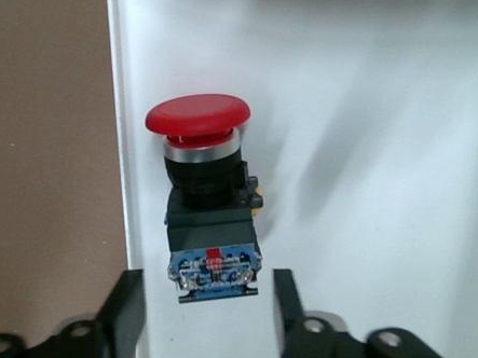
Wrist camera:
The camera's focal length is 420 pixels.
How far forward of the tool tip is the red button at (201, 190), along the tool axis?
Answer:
Along the gripper's pointing direction, the red button at (201, 190) lies ahead of the fingertips by 0.6 inches.
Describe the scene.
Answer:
A push button switch with a broad red cap, a silver ring and a dark body lies on a white surface with soft shadows. A plain brown surface runs along the left side. Black gripper fingers reach in from the bottom edge.
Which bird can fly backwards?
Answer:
Hummingbirds can fly backwards.
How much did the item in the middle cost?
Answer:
Can't tell from the photo.
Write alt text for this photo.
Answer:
A red mushroom-head push button with a black body and a blue contact section lies on a white surface between two black gripper fingers.
